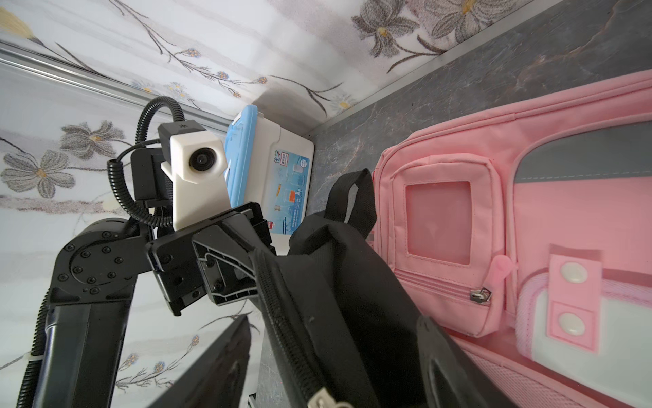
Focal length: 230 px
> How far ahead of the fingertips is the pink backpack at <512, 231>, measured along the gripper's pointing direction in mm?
93 mm.
